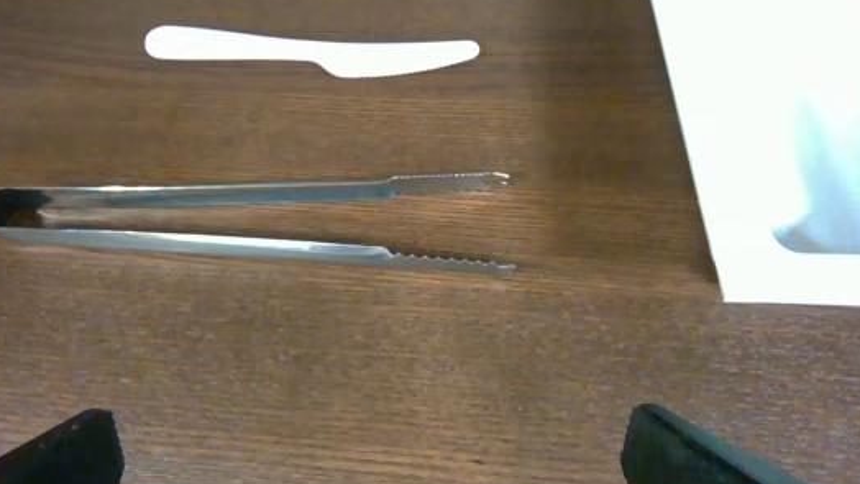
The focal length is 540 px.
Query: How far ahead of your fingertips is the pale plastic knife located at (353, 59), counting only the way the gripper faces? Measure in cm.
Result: 21 cm along the approach axis.
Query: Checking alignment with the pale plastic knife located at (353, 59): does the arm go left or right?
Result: I'd say left.
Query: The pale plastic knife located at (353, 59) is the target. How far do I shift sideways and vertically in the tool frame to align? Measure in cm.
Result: You'd move 1 cm to the left and 4 cm up.
